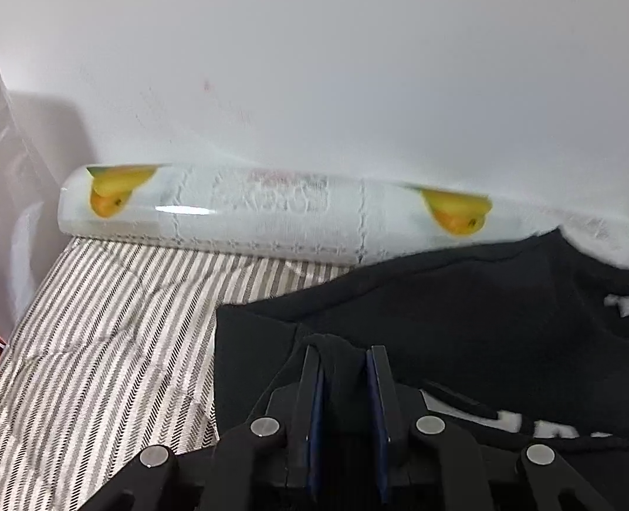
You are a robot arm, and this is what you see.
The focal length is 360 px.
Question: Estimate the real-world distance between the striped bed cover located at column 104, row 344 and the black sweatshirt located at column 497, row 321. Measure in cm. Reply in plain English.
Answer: Roughly 22 centimetres in a straight line.

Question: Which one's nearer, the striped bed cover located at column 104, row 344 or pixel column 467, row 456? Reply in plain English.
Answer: Pixel column 467, row 456 is nearer.

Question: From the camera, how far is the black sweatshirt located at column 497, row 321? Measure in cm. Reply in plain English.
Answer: Depth: 17 centimetres.

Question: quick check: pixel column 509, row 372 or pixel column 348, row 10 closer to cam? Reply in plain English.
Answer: Going with pixel column 509, row 372.

